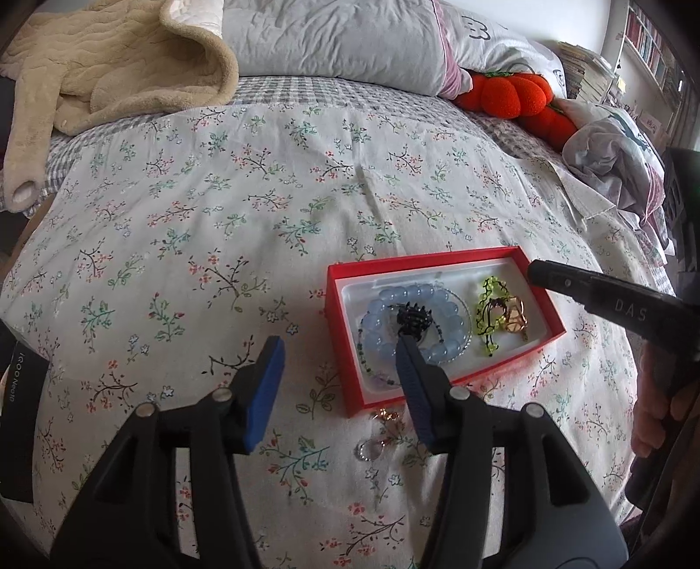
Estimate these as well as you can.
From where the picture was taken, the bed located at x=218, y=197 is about 28.6 centimetres away.
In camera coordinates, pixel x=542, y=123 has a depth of 53.7 centimetres.
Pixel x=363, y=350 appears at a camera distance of 15.9 centimetres.
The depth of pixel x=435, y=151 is 37.2 centimetres.
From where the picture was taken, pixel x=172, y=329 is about 18.2 centimetres away.
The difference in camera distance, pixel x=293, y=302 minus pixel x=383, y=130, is -15.3 centimetres.
